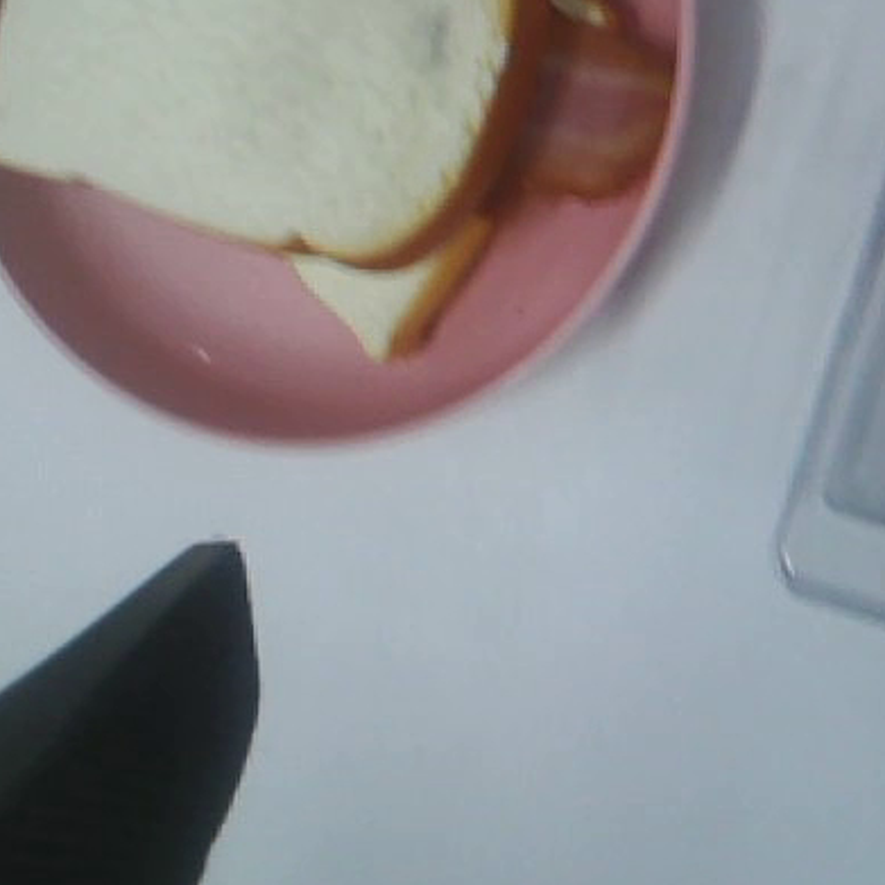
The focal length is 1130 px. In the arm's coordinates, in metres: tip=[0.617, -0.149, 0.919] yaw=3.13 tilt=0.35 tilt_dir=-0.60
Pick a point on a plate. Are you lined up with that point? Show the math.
Plate: at (198, 324)
Spot straight below the gripper: (756, 318)
Offset right in the image: about -0.154 m
Offset up in the image: about -0.009 m
Image right, in the arm's axes = (cos(yaw), sin(yaw)) = (cos(3.13), sin(3.13)) = (-1.000, 0.012)
Image up, in the arm's axes = (-sin(yaw), cos(yaw)) = (-0.012, -1.000)
Move = offset right * image right + offset up * image up = -0.154 * (-1.000, 0.012) + (-0.009) * (-0.012, -1.000) = (0.154, 0.007) m
Goal = tip + move = (0.617, -0.149) + (0.154, 0.007) = (0.771, -0.142) m
Length of the move = sqrt(0.154^2 + 0.007^2) = 0.154 m
Lined up (within 0.02 m)? 0.154 >= 0.02, so no
